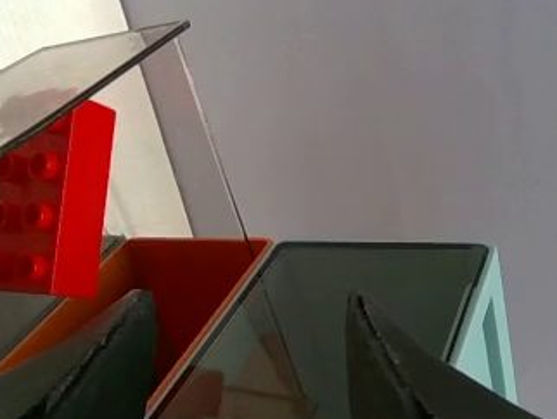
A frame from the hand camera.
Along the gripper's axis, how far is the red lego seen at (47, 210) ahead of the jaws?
That'd be 5.3 centimetres.
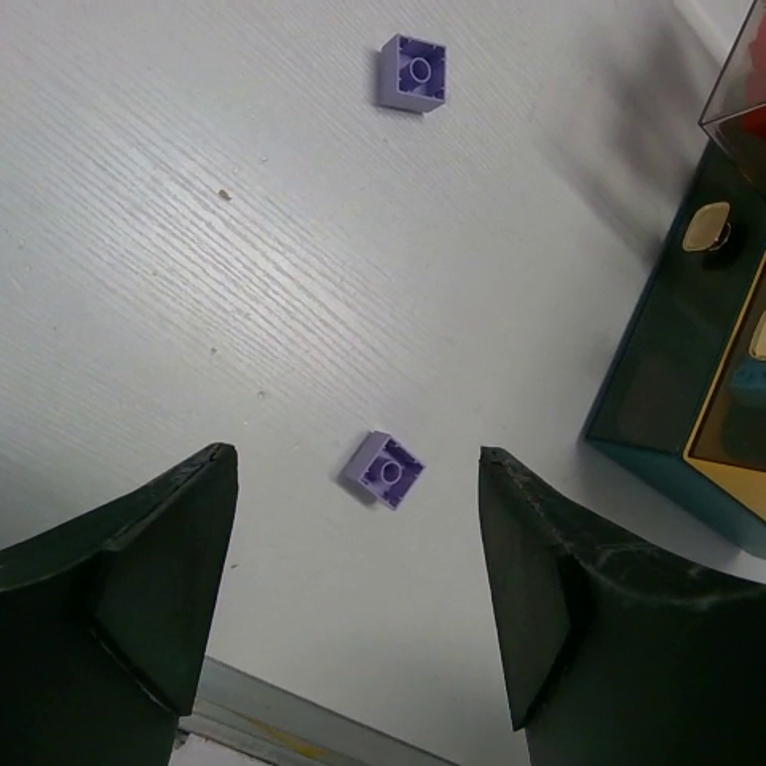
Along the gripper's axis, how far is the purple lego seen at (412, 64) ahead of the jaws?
That'd be 27.2 centimetres.
